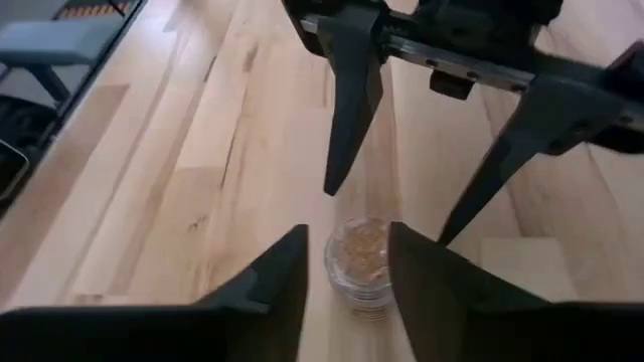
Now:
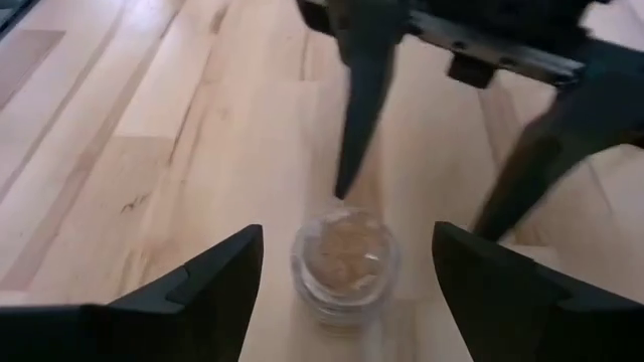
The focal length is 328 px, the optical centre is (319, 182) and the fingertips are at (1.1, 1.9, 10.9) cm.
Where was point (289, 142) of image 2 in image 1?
[317, 162]
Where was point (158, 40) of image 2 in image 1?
[202, 84]
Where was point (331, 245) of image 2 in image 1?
[354, 246]
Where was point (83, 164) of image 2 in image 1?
[154, 195]
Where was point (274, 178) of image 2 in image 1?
[307, 193]
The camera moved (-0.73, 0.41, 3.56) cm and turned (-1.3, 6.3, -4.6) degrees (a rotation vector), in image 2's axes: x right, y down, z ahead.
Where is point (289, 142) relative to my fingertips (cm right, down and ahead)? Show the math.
In image 1: (317, 162)
Lens distortion: small
Corrected for the turn = (317, 162) rotated by (1.3, -6.3, 4.6) degrees = (283, 153)
Parallax in y = 153 - 142 = 11 px
Pixels from centre = 153 - 182 = -29 px
Depth = (focal length * move down - pixels from centre * move ahead) / parallax = (328 * 0.41 - (-29) * 3.56) / 11 = (134.48 - (-103.24)) / 11 = 237.72 / 11 = 21.6 cm
Right of the camera = (x - centre x) * depth / focal length = (289 - 319) * 21.6 / 328 = -2.0 cm
Down from the camera = (y - centre y) * depth / focal length = (142 - 182) * 21.6 / 328 = -2.6 cm
From the fingertips = (right, down, depth) - fingertips = (-2.0, -2.6, 21.6) - (1.1, 1.9, 10.9) = (-3.1, -4.5, 10.7) cm
Between the fingers? no
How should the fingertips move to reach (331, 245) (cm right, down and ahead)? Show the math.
In image 1: (354, 246)
Lens distortion: small
Corrected for the turn = (354, 246) rotated by (1.3, -6.3, 4.6) degrees = (313, 239)
Parallax in x = 313 - 331 = -18 px
Pixels from centre = 313 - 319 = -6 px
Depth = (focal length * move right - pixels from centre * move ahead) / parallax = (328 * (-0.73) - (-6) * 3.56) / (-18) = (-239.44 - (-21.36)) / (-18) = -218.08 / (-18) = 12.1 cm
Right of the camera = (x - centre x) * depth / focal length = (331 - 319) * 12.1 / 328 = 0.4 cm
Down from the camera = (y - centre y) * depth / focal length = (245 - 182) * 12.1 / 328 = 2.3 cm
From the fingertips = (right, down, depth) - fingertips = (0.4, 2.3, 12.1) - (1.1, 1.9, 10.9) = (-0.7, 0.4, 1.2) cm
Between the fingers? maybe
